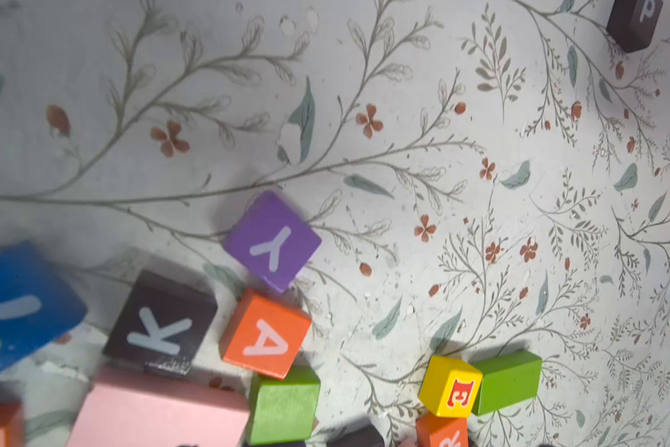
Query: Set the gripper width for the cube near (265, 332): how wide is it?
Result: Close to 3.2cm.
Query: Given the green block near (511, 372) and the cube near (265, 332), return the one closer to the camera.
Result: The cube, by the look of it.
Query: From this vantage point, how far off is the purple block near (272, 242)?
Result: Roughly 14.3cm from the viewpoint.
